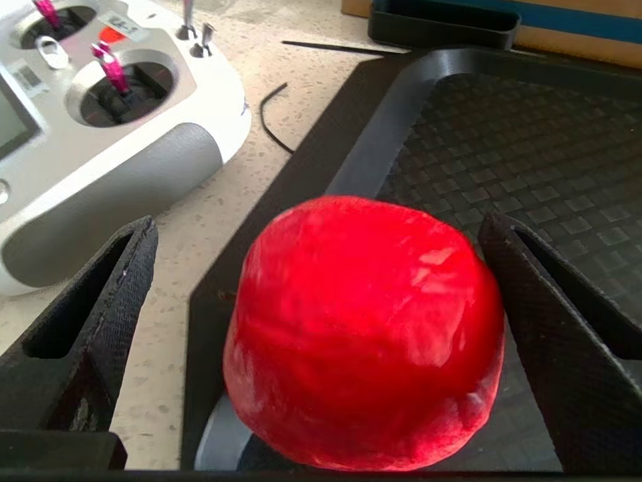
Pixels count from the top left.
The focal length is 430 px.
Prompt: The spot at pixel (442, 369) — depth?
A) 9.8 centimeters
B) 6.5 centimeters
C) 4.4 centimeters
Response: A) 9.8 centimeters

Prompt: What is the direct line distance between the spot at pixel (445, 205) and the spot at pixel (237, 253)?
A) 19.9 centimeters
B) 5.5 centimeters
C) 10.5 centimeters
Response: C) 10.5 centimeters

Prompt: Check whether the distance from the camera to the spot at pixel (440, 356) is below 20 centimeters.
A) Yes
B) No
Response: A) Yes

